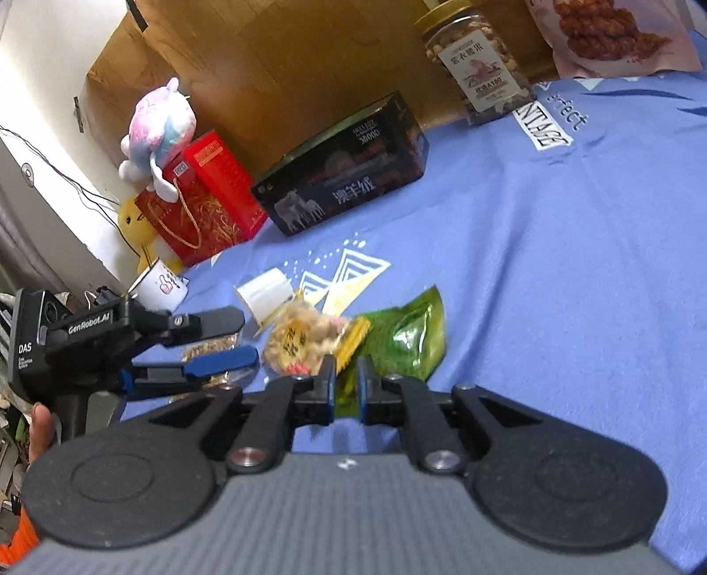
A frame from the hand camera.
> Who's farther from the camera here, the spot at (277, 521) or the nut jar?
nut jar
> Camera-to-spot at (507, 69) range? [mm] Number only.
282
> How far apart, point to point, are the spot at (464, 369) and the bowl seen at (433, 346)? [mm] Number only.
Not visible
> Judge whether the spot at (607, 151) lies more than 300 millimetres away from the camera. (Y/N)
N
> What distance is the yellow packet seen at (309, 338) from the camera at? [mm] Number only.
168
> What distance is there between the spot at (172, 38) and the red gift bag seen at (203, 199)? [mm] Number only.
322
